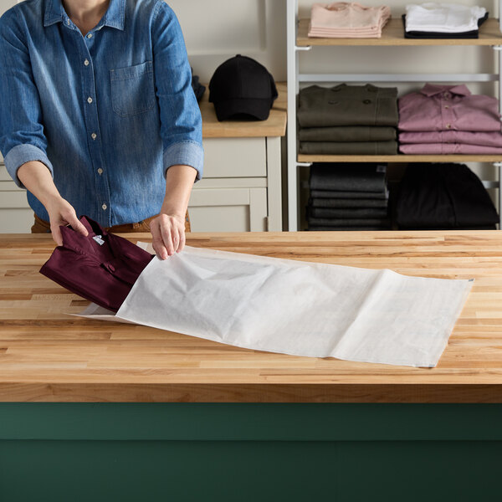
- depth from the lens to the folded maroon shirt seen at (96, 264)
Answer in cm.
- 220 centimeters.
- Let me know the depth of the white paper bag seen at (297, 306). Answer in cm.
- 214 centimeters.
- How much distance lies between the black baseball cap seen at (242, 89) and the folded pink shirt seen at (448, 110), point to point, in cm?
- 62 centimeters.
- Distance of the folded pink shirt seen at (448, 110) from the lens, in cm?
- 340 centimeters.
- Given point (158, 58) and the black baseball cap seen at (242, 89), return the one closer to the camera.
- Point (158, 58).
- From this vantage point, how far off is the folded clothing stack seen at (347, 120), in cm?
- 339 centimeters.
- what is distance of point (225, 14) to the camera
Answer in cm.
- 360 centimeters.
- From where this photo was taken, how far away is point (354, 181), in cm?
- 348 centimeters.
